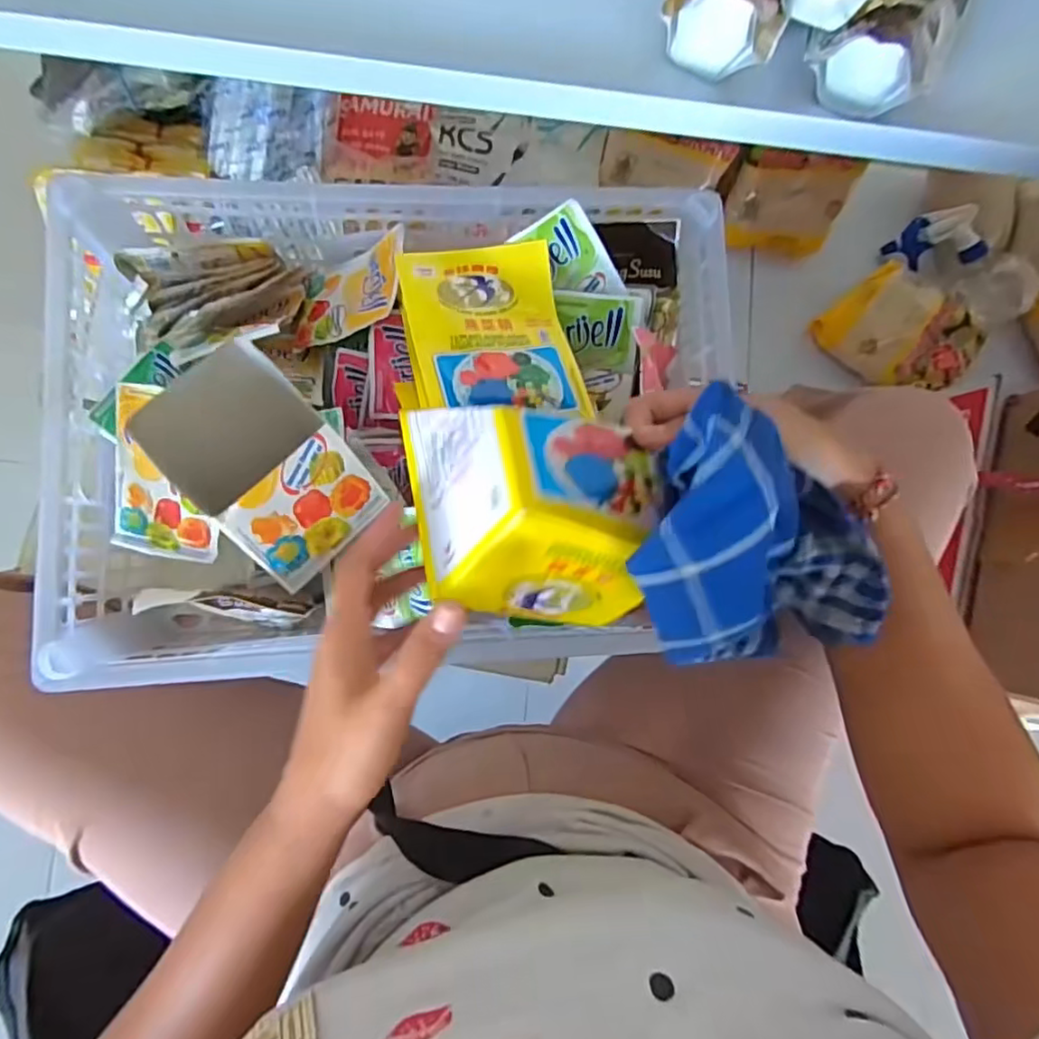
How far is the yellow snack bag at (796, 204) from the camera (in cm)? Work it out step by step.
Edge pixels: (725, 200), (848, 200)
Real size ≈ 15.6 cm
Apparent size = 848 - 725 = 123 px
Focal length ≈ 630 px
Distance = focal length × real size / apparent size = 630 × 15.6 / 123 = 79.9 cm
